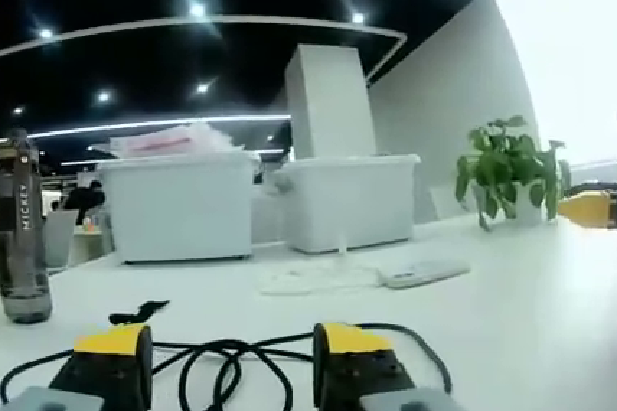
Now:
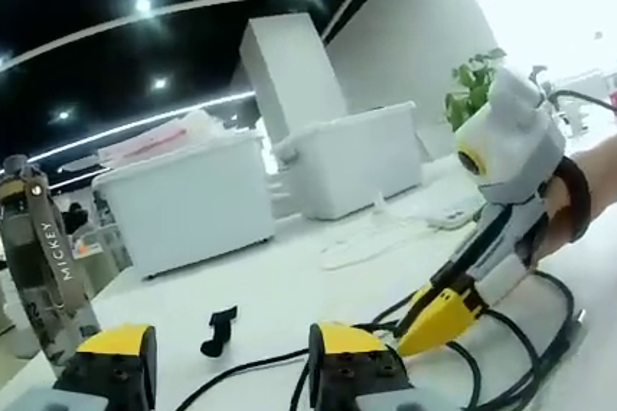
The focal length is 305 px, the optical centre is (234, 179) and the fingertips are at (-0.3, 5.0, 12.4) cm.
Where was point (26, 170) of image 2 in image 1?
[21, 142]
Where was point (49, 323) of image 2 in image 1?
[13, 267]
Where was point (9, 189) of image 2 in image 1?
[6, 153]
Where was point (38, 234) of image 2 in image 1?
[15, 192]
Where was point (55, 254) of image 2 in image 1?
[22, 209]
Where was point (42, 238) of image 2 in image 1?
[17, 195]
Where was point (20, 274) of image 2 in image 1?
out of view
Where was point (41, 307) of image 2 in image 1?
[9, 252]
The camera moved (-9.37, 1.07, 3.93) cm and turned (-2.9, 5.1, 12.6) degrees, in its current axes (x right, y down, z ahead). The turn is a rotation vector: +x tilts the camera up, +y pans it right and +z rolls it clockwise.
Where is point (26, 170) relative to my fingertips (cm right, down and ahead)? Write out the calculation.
Match in image 1: (21, 142)
Lens distortion: too large to triangulate
Estimated depth ≈ 24.3 cm
Right of the camera ≈ -19.9 cm
Down from the camera ≈ -0.8 cm
From the fingertips = (right, down, depth) - fingertips = (-19.9, -0.8, 24.3) - (-0.3, 5.0, 12.4) = (-19.6, -5.8, 11.9) cm
Between the fingers? no
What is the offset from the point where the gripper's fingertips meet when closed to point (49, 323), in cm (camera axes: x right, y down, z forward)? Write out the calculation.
Match in image 1: (13, 267)
Lens distortion: too large to triangulate
Estimated depth ≈ 22.2 cm
Right of the camera ≈ -17.2 cm
Down from the camera ≈ 13.5 cm
From the fingertips = (right, down, depth) - fingertips = (-17.2, 13.5, 22.2) - (-0.3, 5.0, 12.4) = (-16.9, 8.5, 9.8) cm
Between the fingers? no
